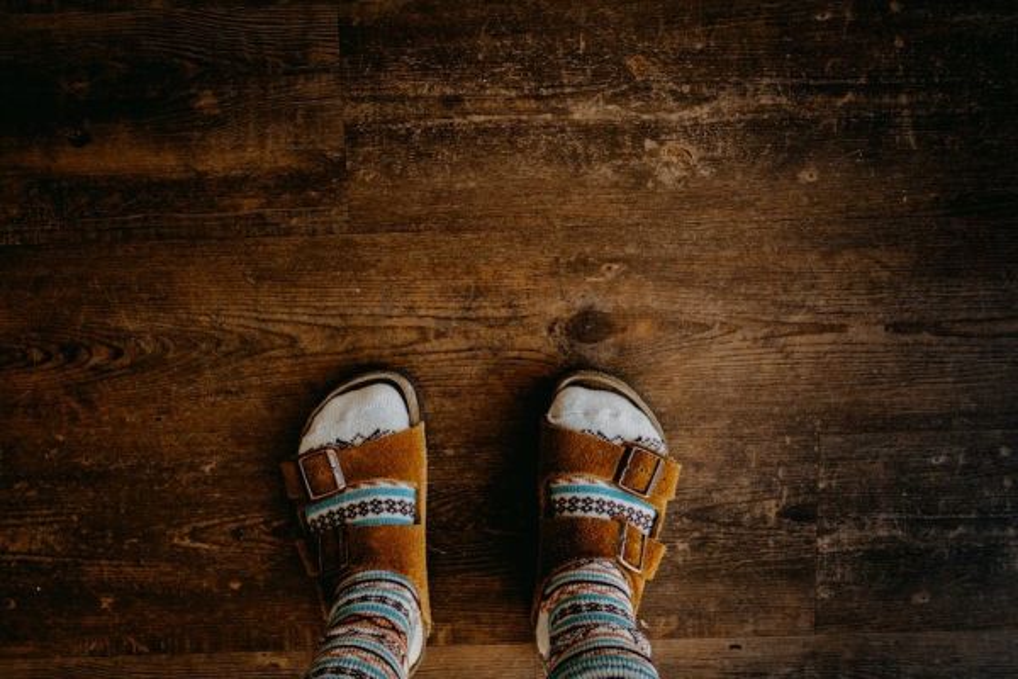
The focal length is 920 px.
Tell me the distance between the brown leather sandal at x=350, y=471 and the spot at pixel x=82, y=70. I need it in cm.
36.6 centimeters
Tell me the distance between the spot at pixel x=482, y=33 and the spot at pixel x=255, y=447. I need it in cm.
36.4 centimeters
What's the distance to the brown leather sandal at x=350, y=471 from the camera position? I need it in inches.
28.3 inches
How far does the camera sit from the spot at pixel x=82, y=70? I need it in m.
0.697 meters
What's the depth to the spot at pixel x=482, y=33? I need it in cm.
69.4 centimeters
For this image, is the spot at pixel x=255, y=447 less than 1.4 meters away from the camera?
yep
